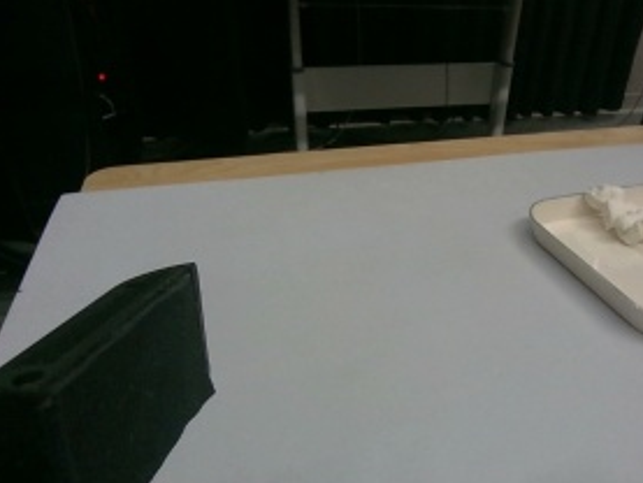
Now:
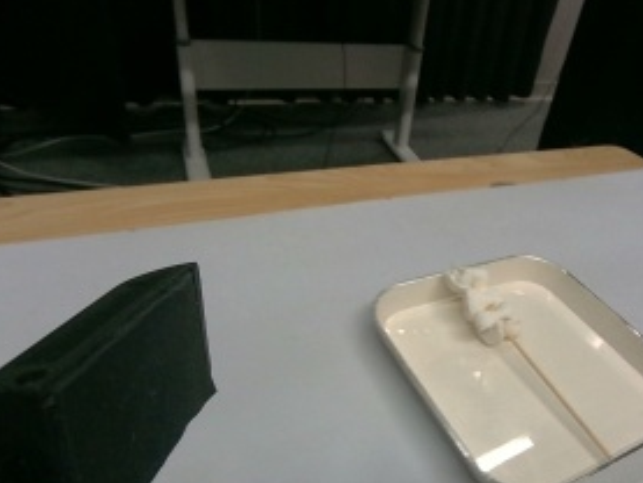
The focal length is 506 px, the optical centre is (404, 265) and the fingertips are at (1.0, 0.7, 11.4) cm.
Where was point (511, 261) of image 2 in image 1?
[640, 189]
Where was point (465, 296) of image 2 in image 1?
[606, 206]
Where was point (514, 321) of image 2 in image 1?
out of view
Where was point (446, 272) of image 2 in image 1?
[586, 192]
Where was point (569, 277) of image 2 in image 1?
out of view
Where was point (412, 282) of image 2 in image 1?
[556, 200]
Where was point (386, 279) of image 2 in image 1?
[531, 201]
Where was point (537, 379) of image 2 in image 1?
out of view
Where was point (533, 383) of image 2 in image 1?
out of view
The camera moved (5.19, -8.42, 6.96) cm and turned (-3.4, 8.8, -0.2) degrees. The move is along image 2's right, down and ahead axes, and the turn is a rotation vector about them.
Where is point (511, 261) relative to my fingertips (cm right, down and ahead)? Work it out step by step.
Match in image 1: (640, 189)
Lens distortion: small
Corrected for the turn = (640, 189) rotated by (3.4, -8.8, 0.2) degrees = (553, 164)
Parallax in y = 164 − 261 = -97 px
Pixels from centre = 164 − 265 = -101 px
Depth = (focal length × move down − pixels from centre × move ahead) / parallax = (506 × (-8.42) − (-101) × 6.96) / (-97) = (-4260.52 − (-702.96)) / (-97) = -3557.56 / (-97) = 36.7 cm
Right of the camera = (x − centre x) × depth / focal length = (511 − 404) × 36.7 / 506 = 7.8 cm
Down from the camera = (y − centre y) × depth / focal length = (261 − 265) × 36.7 / 506 = -0.3 cm
Offset = (right, down, depth) − fingertips = (7.8, -0.3, 36.7) − (1.0, 0.7, 11.4) = (6.8, -1.0, 25.3) cm
Is that point where the fingertips would close? no
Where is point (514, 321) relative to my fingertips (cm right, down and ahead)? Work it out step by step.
Match in image 1: out of view, so can't triangulate
Estimated depth ≈ 32.2 cm
Right of the camera = (x − centre x) × depth / focal length = (514 − 404) × 32.2 / 506 = 7.0 cm
Down from the camera = (y − centre y) × depth / focal length = (321 − 265) × 32.2 / 506 = 3.6 cm
Offset = (right, down, depth) − fingertips = (7.0, 3.6, 32.2) − (1.0, 0.7, 11.4) = (6.0, 2.9, 20.8) cm
Is that point where the fingertips would close? no
